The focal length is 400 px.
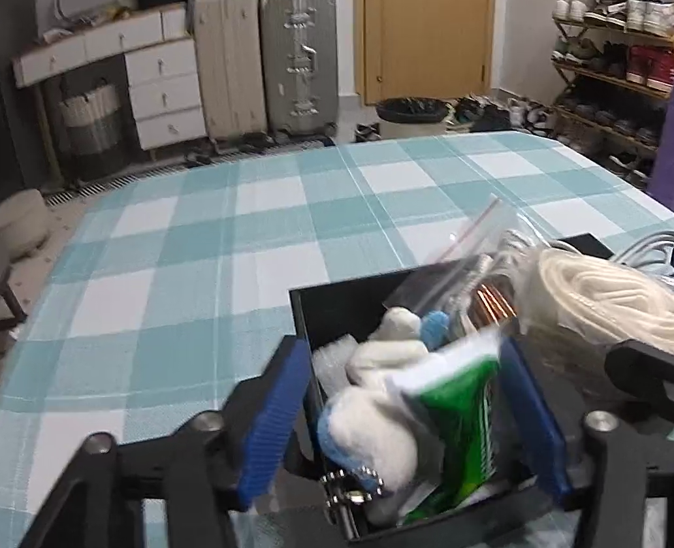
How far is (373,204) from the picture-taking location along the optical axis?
40.2 centimetres

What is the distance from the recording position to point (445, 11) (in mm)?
2032

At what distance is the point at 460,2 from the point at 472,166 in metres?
2.259

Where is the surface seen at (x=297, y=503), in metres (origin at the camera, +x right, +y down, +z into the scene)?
(-0.023, 0.112, 0.173)

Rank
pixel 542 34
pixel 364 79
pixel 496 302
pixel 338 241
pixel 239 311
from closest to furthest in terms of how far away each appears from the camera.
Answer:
pixel 496 302 < pixel 239 311 < pixel 338 241 < pixel 542 34 < pixel 364 79

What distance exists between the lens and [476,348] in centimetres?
11.9

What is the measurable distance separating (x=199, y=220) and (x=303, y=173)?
14.5 centimetres

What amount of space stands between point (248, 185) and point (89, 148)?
1.693 metres

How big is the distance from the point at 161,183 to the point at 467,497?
50.7 cm

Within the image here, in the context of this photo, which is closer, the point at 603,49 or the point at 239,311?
the point at 239,311

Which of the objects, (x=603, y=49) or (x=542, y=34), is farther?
(x=542, y=34)

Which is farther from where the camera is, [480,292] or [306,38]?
[306,38]

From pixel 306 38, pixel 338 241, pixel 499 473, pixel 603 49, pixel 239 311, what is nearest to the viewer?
pixel 499 473

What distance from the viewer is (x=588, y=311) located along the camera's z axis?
11.5 centimetres

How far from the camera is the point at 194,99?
5.468ft

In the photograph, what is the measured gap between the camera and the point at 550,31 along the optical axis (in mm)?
1703

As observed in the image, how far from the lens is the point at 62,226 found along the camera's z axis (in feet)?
4.637

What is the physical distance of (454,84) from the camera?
7.744ft

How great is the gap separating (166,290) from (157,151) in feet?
5.839

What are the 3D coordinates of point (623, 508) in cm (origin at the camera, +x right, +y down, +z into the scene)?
(4.3, 4.0, 4.4)

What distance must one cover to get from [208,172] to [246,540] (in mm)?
450

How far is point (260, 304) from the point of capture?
0.292 metres

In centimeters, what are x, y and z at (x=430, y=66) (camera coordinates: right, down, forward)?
(56.3, -132.0, 225.6)
